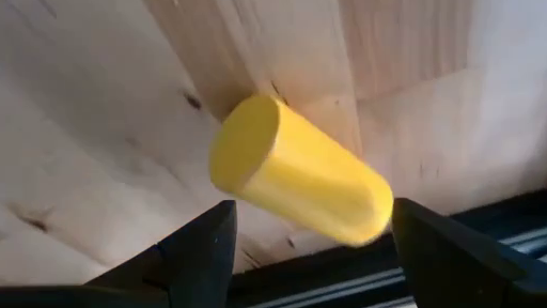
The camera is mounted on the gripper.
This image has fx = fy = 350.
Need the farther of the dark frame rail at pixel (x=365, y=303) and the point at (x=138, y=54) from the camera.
The dark frame rail at pixel (x=365, y=303).

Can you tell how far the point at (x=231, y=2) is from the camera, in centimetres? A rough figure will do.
9 centimetres.

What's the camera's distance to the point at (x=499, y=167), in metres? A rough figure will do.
0.16 metres.

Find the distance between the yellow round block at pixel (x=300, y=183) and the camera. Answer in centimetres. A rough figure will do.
10 centimetres.

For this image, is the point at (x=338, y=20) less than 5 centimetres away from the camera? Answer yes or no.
No.

